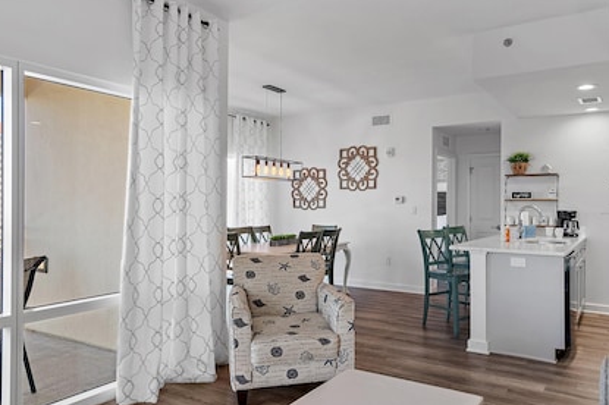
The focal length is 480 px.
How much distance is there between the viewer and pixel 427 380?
341cm

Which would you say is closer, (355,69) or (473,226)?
(355,69)

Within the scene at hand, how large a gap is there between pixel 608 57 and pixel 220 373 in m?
3.74

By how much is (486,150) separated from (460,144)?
17.1 inches

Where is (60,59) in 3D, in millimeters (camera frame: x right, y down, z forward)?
(-1443, -857, 2895)

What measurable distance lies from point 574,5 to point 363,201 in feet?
14.0

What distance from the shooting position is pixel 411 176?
6747mm

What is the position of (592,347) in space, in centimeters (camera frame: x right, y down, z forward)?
(259, 130, 417)

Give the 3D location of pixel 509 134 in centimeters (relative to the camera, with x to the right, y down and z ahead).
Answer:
(267, -89, 596)

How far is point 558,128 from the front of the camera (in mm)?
5640

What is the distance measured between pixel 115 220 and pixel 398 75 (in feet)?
11.4

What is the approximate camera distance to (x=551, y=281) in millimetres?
3811

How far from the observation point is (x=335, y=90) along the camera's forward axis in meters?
6.11

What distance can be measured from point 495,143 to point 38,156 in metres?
6.40

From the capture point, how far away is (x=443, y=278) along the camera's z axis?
4.66m

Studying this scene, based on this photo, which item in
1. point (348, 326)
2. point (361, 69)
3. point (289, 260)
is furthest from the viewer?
point (361, 69)

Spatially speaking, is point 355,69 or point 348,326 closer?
point 348,326

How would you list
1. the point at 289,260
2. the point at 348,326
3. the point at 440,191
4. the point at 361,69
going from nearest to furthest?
the point at 348,326
the point at 289,260
the point at 361,69
the point at 440,191

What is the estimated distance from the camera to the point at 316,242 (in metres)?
5.01

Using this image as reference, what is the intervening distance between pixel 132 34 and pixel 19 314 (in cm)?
186

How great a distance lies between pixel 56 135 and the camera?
308 centimetres

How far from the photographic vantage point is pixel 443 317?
5254 mm

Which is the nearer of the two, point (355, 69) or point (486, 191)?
point (355, 69)
